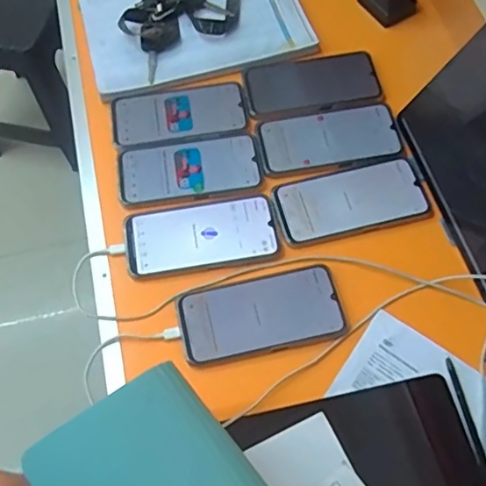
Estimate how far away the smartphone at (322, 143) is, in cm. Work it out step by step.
Edge pixels: (262, 149), (395, 128)
Actual span across the view ≈ 16.5 cm
Span in pixels = √((395 − 262)² + (149 − 128)²) = 135 px
Focal length ≈ 550 px
Distance from the camera = focal length × actual span ÷ span in pixels = 550 × 16.5 ÷ 135 = 67.2 cm
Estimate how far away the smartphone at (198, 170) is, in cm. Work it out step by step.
Edge pixels: (120, 179), (258, 160)
Actual span across the view ≈ 16.9 cm
Span in pixels = √((258 − 120)² + (179 − 160)²) = 139 px
Distance from the camera = focal length × actual span ÷ span in pixels = 550 × 16.9 ÷ 139 = 66.9 cm
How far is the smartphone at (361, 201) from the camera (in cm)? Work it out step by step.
Edge pixels: (281, 217), (420, 184)
Actual span across the view ≈ 16.5 cm
Span in pixels = √((420 − 281)² + (217 − 184)²) = 143 px
Distance from the camera = focal length × actual span ÷ span in pixels = 550 × 16.5 ÷ 143 = 63.5 cm
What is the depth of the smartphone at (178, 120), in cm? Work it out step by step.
Edge pixels: (112, 125), (244, 107)
Actual span across the view ≈ 16.9 cm
Span in pixels = √((244 − 112)² + (125 − 107)²) = 133 px
Distance from the camera = focal length × actual span ÷ span in pixels = 550 × 16.9 ÷ 133 = 69.9 cm
